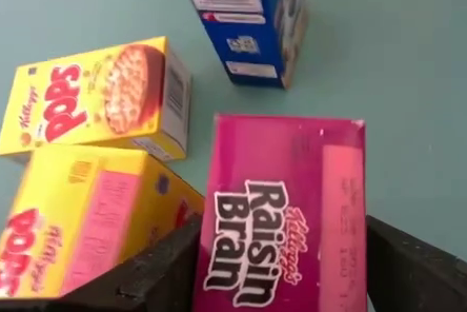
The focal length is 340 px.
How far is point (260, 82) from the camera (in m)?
0.237
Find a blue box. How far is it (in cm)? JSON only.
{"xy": [250, 7], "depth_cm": 17.5}
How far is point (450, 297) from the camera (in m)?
0.062
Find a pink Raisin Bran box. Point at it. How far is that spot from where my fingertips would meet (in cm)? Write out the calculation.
Where the fingertips would meet: pixel (283, 229), depth ~ 11.0 cm
Pink Raisin Bran box: pixel (281, 291), depth ~ 8.0 cm
Forward = object depth - fingertip depth = 8.0 - 11.0 = -3.0 cm
Right of the fingertips ~ -0.3 cm
Down from the fingertips ~ 0.9 cm
Distance = sqrt(forward**2 + right**2 + down**2) = sqrt((-3.0)**2 + (-0.3)**2 + 0.9**2) = 3.1 cm
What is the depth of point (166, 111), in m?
0.210
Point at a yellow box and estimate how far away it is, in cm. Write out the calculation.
Position in the image: (103, 97)
Edges: (9, 99), (189, 99)
Apparent size = 189 - 9 = 180 px
Physical size ~ 12.6 cm
Distance from the camera = focal length * physical size / apparent size = 340 * 12.6 / 180 = 23.8 cm
